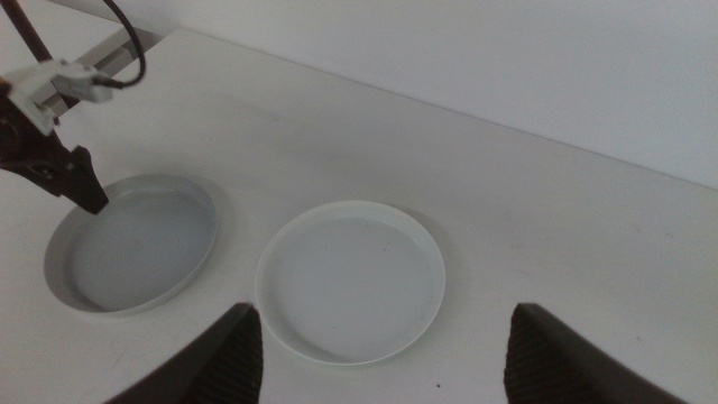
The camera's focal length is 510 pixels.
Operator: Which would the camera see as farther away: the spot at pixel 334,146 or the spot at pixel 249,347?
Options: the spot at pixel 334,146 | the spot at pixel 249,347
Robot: the spot at pixel 334,146
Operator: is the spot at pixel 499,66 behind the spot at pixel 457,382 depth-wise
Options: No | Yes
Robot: Yes
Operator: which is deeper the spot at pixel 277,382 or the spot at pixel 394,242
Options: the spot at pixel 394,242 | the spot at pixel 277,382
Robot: the spot at pixel 394,242
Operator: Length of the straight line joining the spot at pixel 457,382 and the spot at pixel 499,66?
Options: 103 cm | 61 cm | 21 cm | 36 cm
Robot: 36 cm
